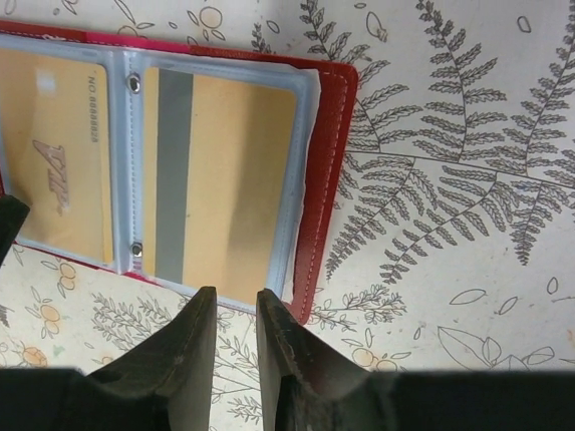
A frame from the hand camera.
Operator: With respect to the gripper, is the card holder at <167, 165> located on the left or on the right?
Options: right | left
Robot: left
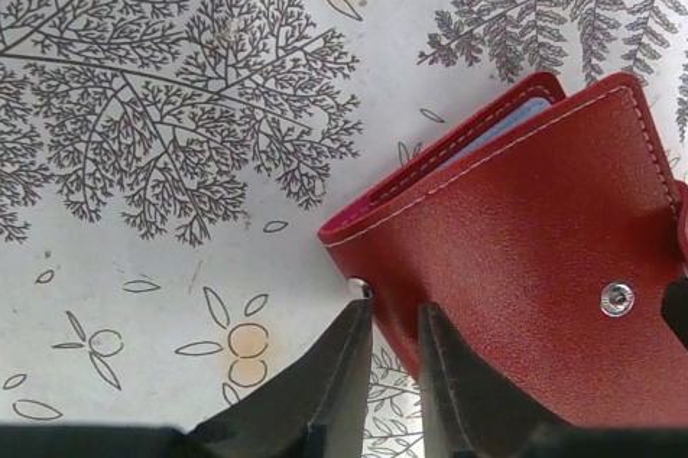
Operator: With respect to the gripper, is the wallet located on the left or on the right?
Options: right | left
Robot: right
